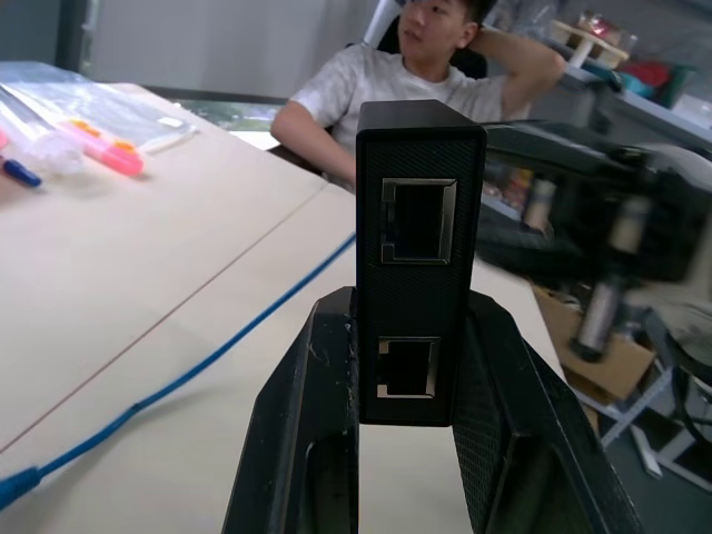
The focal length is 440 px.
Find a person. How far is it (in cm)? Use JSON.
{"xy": [389, 83], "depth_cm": 95.0}
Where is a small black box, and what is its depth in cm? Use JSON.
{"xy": [422, 261], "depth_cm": 7.8}
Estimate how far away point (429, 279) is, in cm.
7.9
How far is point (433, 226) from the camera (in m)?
0.077
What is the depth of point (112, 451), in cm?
20.6
